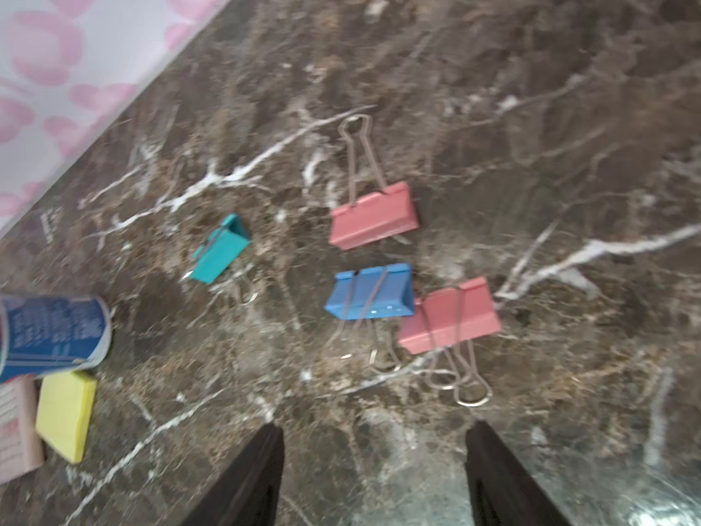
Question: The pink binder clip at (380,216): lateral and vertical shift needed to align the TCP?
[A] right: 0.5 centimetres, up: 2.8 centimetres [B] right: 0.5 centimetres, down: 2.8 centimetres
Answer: A

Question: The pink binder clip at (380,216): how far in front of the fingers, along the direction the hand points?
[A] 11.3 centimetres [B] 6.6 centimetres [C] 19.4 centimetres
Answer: A

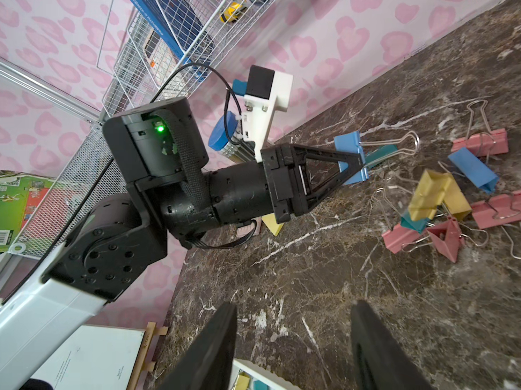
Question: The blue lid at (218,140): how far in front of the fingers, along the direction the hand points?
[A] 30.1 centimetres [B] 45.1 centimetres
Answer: A

